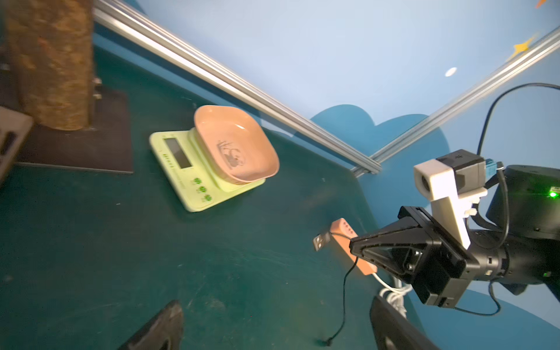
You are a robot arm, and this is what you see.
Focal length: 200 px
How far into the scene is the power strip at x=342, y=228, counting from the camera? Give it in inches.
About 19.3 inches

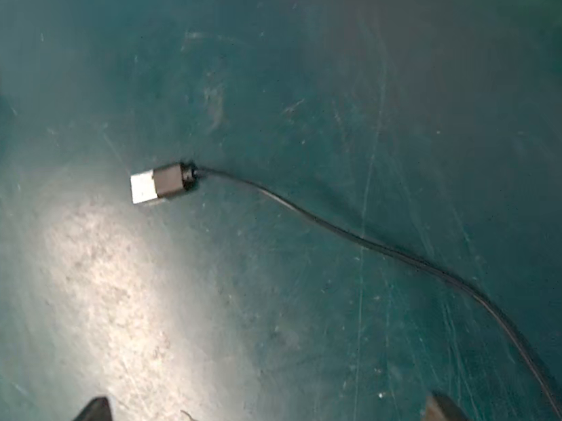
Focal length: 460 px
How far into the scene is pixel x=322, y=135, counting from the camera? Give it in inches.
About 7.9 inches

